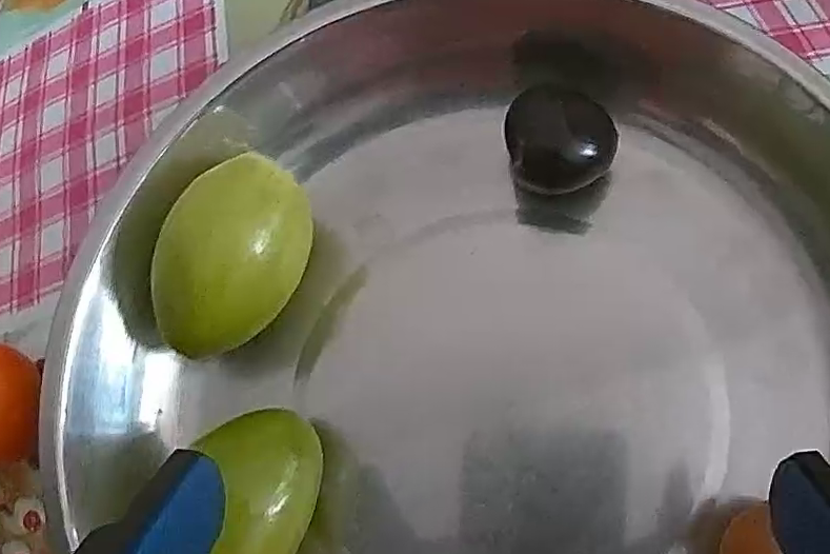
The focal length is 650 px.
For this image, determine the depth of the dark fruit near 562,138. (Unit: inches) It's about 6.3 inches away.
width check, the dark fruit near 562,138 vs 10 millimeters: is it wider yes
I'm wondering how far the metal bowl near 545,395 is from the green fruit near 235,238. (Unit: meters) Just about 0.087 meters.
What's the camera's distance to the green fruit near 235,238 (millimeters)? 146 millimeters from the camera.
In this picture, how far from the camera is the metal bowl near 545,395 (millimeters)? Around 164 millimeters.
